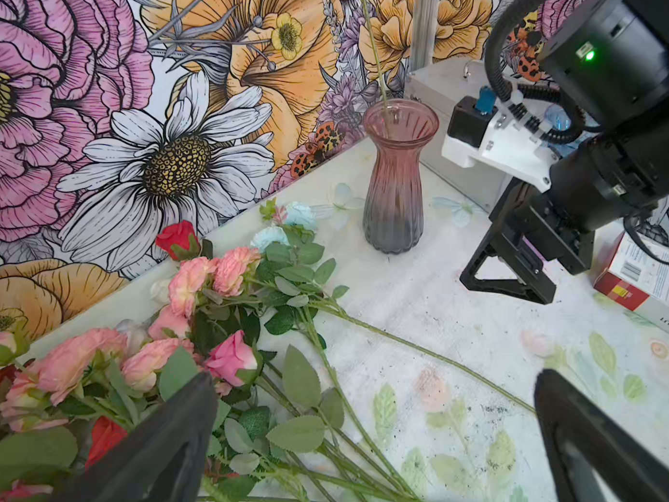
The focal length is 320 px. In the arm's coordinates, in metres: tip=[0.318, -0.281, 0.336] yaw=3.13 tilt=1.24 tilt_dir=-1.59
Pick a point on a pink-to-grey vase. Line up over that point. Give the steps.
Pink-to-grey vase: pixel (394, 177)
Where the gripper would land: (373, 499)
Error right in the picture ≈ 0.026 m
Error up in the picture ≈ 0.309 m
Picture right, in the arm's axes = (cos(yaw), sin(yaw)) = (cos(3.13), sin(3.13)) = (-1.000, 0.012)
Picture up, in the arm's axes = (-sin(yaw), cos(yaw)) = (-0.012, -1.000)
Move = error right × picture right + error up × picture up = 0.026 × (-1.000, 0.012) + 0.309 × (-0.012, -1.000) = (-0.030, -0.309) m
New position = tip + move = (0.318, -0.281) + (-0.030, -0.309) = (0.288, -0.590) m
Length of the move = √((-0.030)² + (-0.309)²) = 0.310 m
Lined up already (within 0.02 m)? 0.310 ≥ 0.02, so no
